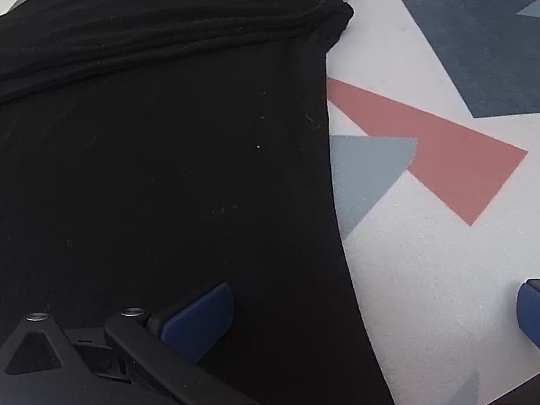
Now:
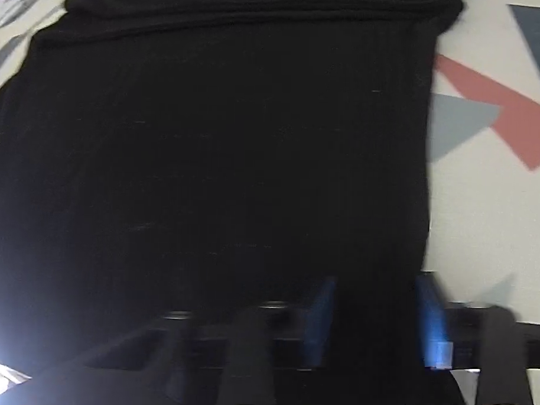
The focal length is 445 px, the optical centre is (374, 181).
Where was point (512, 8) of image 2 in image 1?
[406, 2]
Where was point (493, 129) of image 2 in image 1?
[413, 173]
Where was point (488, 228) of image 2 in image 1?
[432, 317]
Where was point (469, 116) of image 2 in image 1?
[380, 160]
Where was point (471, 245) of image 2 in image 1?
[417, 346]
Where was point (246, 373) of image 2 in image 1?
on the gripper
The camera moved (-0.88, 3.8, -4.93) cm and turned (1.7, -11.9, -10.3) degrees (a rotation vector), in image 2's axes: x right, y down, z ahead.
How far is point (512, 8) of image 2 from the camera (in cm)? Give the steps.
Same point in image 1: (406, 2)
Lens distortion: too large to triangulate
Depth ≈ 35.0 cm
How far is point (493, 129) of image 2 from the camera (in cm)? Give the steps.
Same point in image 1: (413, 173)
Lens distortion: small
Without the rotation = (413, 173) rotated by (-1.7, 11.9, 10.3) degrees = (508, 202)
Parallax in y = 202 − 129 = 73 px
Pixels from centre = 202 − 181 = 21 px
Depth = (focal length × move down − pixels from centre × move ahead) / parallax = (445 × 3.8 − 21 × (-4.93)) / 73 = (1691 − (-103.53)) / 73 = 1794.53 / 73 = 24.6 cm
